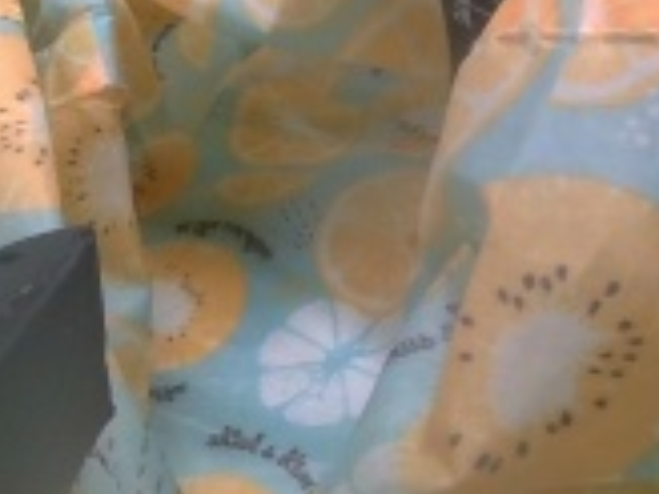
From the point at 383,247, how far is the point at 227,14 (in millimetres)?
73

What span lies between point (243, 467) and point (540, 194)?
115mm

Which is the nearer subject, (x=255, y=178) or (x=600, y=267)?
(x=600, y=267)

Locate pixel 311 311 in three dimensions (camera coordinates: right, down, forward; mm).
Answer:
(-4, 16, 226)

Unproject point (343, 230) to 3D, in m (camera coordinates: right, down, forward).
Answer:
(0.004, -0.005, 0.241)

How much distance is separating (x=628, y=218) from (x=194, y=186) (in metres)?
0.162

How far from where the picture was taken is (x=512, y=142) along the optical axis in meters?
0.104

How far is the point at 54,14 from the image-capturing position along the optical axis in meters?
0.188

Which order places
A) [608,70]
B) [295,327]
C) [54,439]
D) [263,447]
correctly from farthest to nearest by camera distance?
1. [295,327]
2. [263,447]
3. [608,70]
4. [54,439]

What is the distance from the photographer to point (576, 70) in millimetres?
106

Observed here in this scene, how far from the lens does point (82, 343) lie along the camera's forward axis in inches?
3.59

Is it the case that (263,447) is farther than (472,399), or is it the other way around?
(263,447)

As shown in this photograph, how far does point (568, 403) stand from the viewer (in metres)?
0.099

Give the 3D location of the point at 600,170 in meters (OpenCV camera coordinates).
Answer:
(0.032, -0.009, 0.100)

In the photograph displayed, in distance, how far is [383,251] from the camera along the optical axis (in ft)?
0.764

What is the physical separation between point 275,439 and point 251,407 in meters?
0.012

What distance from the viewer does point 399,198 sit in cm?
23.9

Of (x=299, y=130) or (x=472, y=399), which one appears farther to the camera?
(x=299, y=130)

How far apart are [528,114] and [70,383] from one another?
61mm

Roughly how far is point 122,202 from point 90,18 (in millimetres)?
41

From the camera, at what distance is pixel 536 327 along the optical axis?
99mm

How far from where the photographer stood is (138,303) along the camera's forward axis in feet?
0.615

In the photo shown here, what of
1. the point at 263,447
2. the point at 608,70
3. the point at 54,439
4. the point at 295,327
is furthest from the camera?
the point at 295,327
